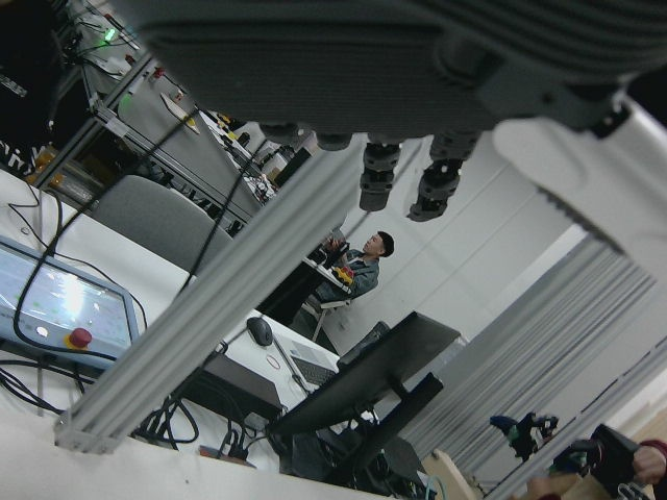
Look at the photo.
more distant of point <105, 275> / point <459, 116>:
Point <105, 275>
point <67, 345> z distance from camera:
27 inches
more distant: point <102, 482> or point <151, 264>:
Point <151, 264>
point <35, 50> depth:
42 inches
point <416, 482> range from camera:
51 inches
